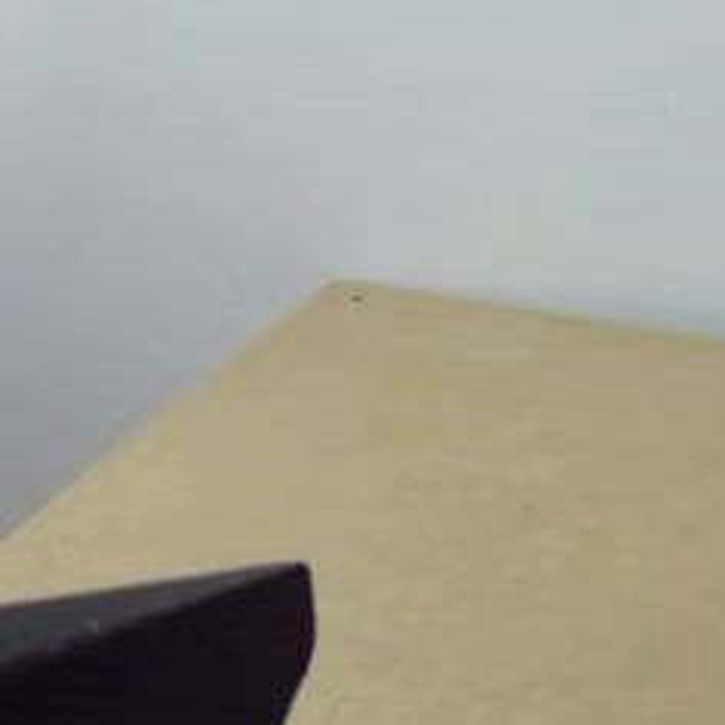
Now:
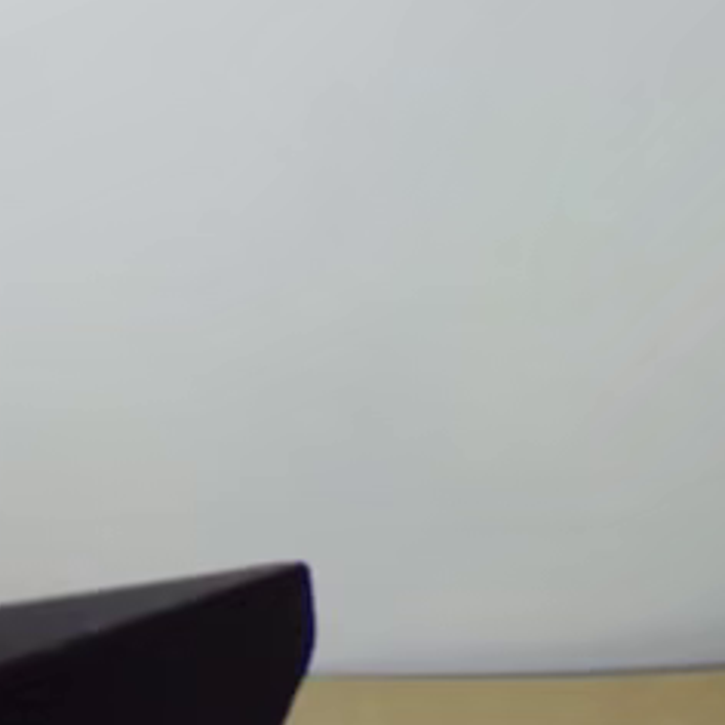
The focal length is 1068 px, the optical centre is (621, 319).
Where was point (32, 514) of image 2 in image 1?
[227, 78]
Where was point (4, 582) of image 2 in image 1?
[169, 157]
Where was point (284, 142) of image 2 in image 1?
out of view
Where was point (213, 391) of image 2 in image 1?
out of view
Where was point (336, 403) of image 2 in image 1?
out of view
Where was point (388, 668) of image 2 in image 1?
[540, 310]
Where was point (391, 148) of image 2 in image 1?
out of view
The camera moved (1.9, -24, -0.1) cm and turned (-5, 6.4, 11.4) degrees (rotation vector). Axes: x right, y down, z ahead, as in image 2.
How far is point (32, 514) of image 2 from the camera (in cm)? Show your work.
Same point in image 1: (227, 78)
Lens distortion: too large to triangulate
Depth by eye ~ 52.3 cm
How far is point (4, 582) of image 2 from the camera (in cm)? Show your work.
Same point in image 1: (169, 157)
Lens distortion: too large to triangulate
Depth by eye ~ 54.1 cm
